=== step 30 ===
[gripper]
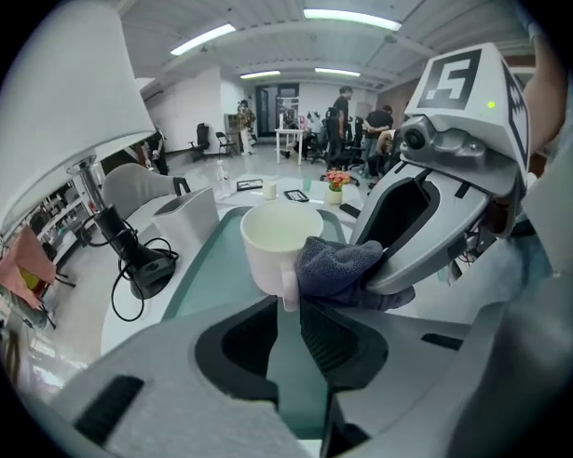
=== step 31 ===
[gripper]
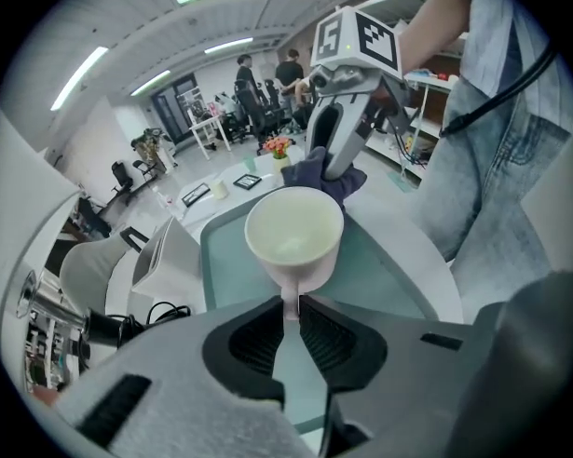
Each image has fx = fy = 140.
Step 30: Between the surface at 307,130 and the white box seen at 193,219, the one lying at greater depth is the surface at 307,130.
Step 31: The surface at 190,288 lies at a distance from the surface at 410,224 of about 36.5 cm.
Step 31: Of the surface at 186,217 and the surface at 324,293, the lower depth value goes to the surface at 324,293.
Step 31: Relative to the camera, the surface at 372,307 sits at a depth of 13.9 cm.
